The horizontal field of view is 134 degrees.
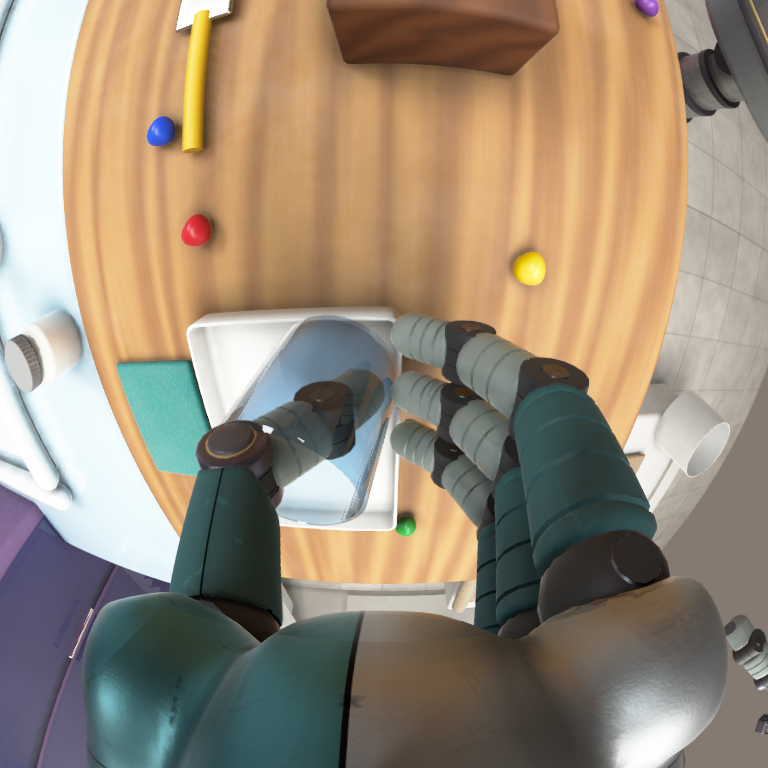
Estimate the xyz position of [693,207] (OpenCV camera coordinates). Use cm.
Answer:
(133.2, -76.0, 81.0)

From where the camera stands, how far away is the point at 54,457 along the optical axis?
0.349 m

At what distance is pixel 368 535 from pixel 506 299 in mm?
299

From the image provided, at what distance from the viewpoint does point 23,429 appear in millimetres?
287

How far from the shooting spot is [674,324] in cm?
107.3

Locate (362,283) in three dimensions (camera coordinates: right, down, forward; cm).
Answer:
(-1.5, -7.2, 22.6)

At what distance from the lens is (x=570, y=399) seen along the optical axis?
92 millimetres

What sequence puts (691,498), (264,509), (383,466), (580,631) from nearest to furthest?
(580,631) → (264,509) → (383,466) → (691,498)

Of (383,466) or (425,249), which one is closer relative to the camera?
(425,249)

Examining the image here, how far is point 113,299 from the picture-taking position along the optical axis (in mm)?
225

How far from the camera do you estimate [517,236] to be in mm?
207

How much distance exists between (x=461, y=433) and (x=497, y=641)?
0.409 ft

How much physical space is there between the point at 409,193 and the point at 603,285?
0.172 meters

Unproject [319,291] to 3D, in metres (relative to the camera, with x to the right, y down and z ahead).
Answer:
(-0.047, -0.067, 0.229)

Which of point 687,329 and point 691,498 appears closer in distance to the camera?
point 687,329

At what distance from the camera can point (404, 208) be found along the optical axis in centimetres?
20.1

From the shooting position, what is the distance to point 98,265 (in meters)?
0.208

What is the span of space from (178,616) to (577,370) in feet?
0.470

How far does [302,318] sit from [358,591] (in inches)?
93.65

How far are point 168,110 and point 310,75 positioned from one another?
11.7cm

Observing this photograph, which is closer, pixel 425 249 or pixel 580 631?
pixel 580 631

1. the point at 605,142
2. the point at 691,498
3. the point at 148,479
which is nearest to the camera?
the point at 605,142

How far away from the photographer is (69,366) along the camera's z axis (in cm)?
24.3
